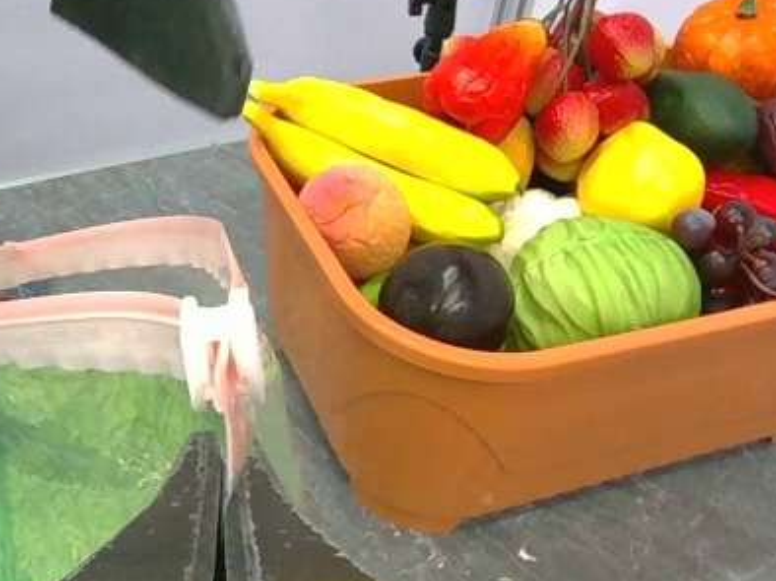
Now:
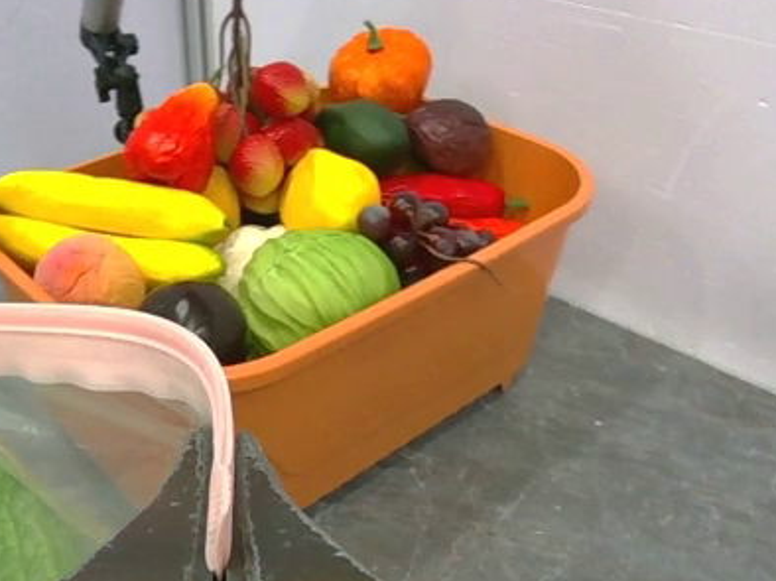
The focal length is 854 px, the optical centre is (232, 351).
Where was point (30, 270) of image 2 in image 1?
[297, 187]
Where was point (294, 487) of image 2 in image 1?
[509, 486]
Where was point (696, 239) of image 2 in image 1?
out of view
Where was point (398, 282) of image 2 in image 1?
[700, 304]
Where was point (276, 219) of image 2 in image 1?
[570, 190]
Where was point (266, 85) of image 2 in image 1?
[607, 38]
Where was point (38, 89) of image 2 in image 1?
out of view
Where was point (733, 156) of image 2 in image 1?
out of view
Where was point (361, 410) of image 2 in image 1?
[608, 428]
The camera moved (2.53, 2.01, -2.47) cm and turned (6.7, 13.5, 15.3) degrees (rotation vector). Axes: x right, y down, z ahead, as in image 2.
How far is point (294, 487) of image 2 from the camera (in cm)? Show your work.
In image 1: (509, 486)
Lens distortion: small
Corrected for the turn = (509, 486) rotated by (-6.7, -13.5, -15.3) degrees = (342, 530)
Disparity in x = 342 − 294 = 48 px
Pixels from centre = 342 − 232 = 110 px
Depth = (focal length × move right − pixels from centre × move ahead) ÷ disparity = (854 × 2.53 − 110 × (-2.47)) ÷ 48 = (2160.62 − (-271.7)) ÷ 48 = 2432.32 ÷ 48 = 50.7 cm
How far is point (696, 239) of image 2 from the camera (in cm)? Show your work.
In image 1: out of view, so can't triangulate
Estimated depth ≈ 66.8 cm
